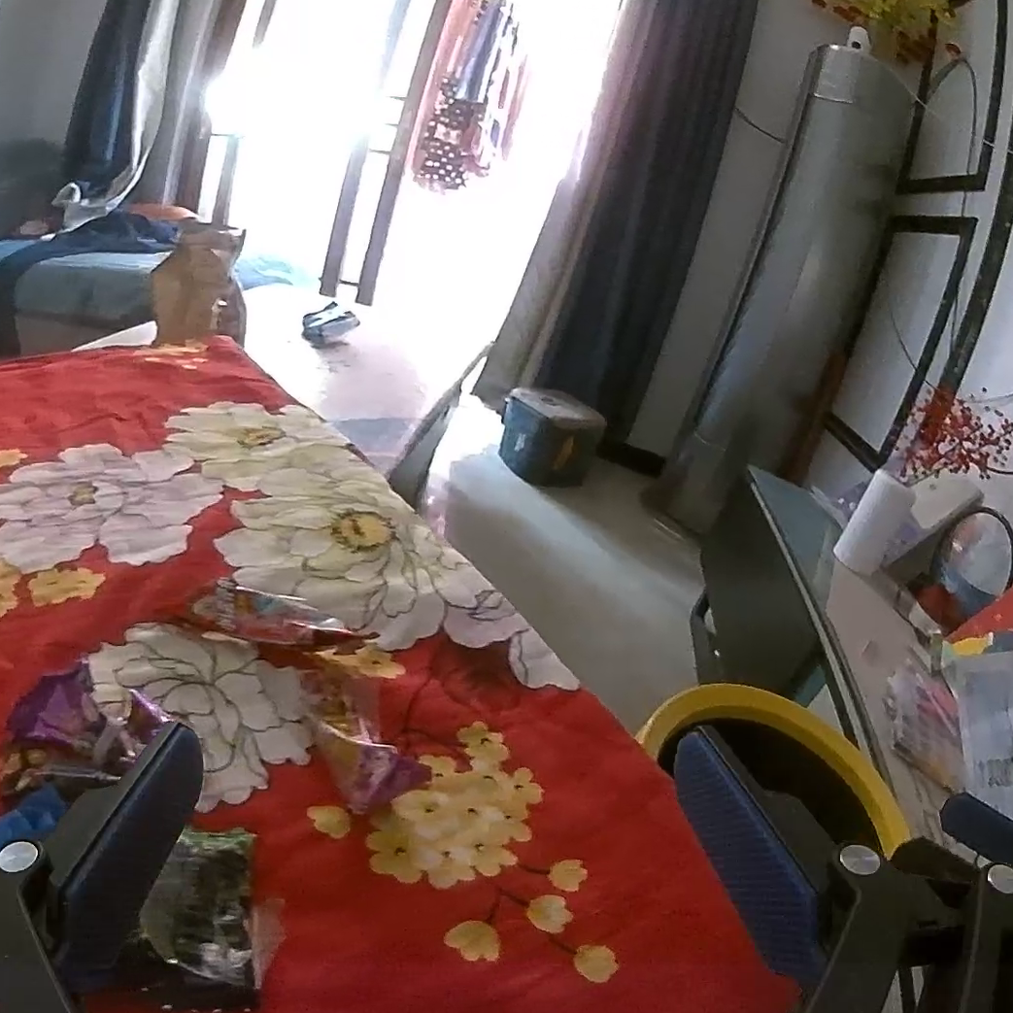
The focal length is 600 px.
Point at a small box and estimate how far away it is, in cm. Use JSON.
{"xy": [552, 431], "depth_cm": 180.1}
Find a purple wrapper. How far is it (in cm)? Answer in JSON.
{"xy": [76, 723], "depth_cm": 19.4}
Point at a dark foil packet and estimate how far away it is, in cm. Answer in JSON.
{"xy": [197, 912], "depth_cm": 16.0}
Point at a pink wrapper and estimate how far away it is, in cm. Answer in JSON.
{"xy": [372, 766], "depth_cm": 21.8}
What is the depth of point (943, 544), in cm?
89.5
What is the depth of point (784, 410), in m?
1.632
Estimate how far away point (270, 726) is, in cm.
24.4
